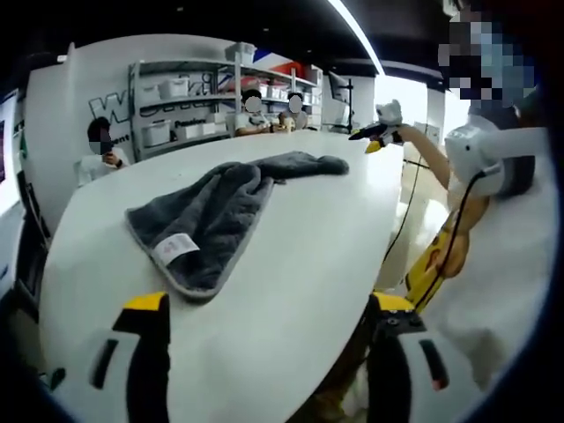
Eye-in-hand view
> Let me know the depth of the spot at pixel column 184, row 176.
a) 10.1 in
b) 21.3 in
b)
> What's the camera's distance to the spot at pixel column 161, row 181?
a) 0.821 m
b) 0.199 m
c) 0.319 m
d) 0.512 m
d)
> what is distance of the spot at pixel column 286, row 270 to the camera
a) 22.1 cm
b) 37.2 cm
a)
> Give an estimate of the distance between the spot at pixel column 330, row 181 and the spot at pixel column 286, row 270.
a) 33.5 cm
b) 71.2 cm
a)
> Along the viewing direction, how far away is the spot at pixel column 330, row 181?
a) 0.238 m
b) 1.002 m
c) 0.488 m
c)
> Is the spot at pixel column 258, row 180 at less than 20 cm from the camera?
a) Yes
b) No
b)
